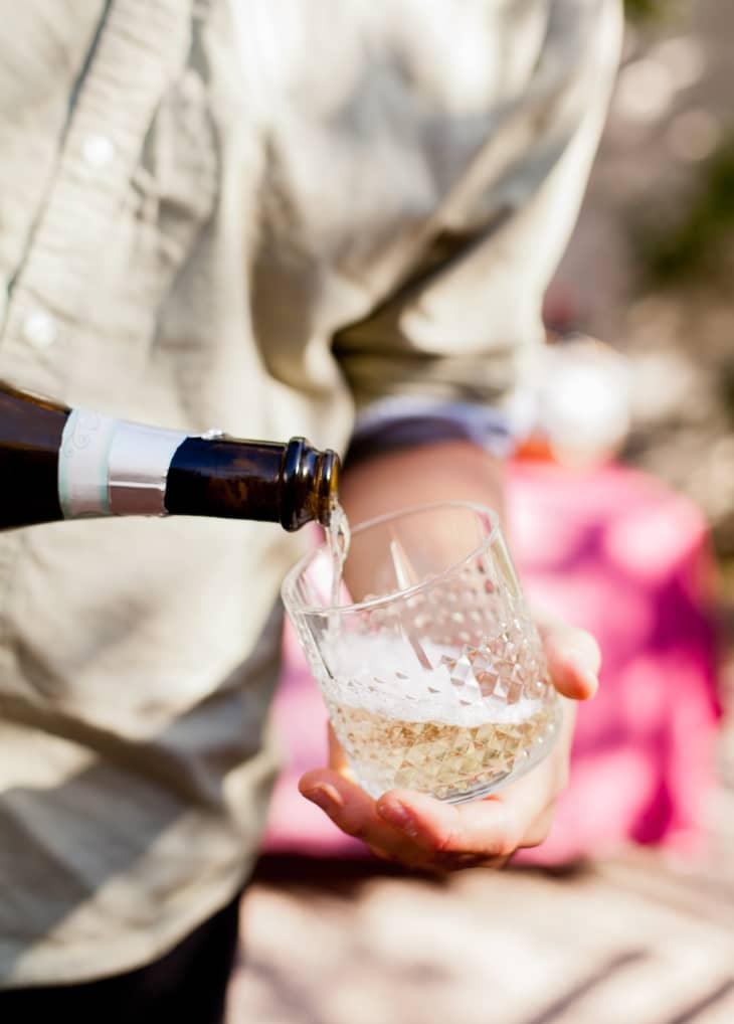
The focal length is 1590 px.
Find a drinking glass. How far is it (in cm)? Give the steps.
Pixel: (426, 652)
Endpoints: (373, 519), (486, 794)
Size in pixels = √((486 − 373)² + (794 − 519)²) = 297 px
Actual size ≈ 10.5 cm
Distance from the camera = focal length × actual size ÷ size in pixels = 1590 × 10.5 ÷ 297 = 56.2 cm
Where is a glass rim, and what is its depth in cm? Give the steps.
Pixel: (393, 593)
Endpoints: (283, 603), (498, 516)
Size in pixels = √((498 − 283)² + (603 − 516)²) = 232 px
Actual size ≈ 8.0 cm
Distance from the camera = focal length × actual size ÷ size in pixels = 1590 × 8.0 ÷ 232 = 54.8 cm
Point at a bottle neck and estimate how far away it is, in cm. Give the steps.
Pixel: (189, 473)
Endpoints: (58, 461), (335, 488)
Size in pixels = √((335 − 58)² + (488 − 461)²) = 278 px
Actual size ≈ 9.0 cm
Distance from the camera = focal length × actual size ÷ size in pixels = 1590 × 9.0 ÷ 278 = 51.5 cm
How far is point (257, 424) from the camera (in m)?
0.618
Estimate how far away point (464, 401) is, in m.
0.696
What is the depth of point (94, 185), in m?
0.551
